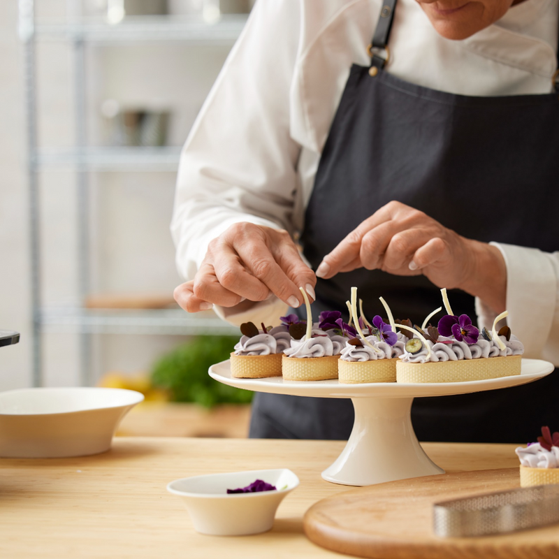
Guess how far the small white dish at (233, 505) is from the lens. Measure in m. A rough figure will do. It's 0.85 meters away.
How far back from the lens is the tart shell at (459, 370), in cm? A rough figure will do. Close to 102 centimeters.
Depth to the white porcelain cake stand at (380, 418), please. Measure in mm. Its depth is about 1020 millimeters.
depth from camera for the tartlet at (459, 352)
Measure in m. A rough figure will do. 1.02 meters from the camera.
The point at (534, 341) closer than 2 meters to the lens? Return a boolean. True
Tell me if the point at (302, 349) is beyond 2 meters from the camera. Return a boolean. False
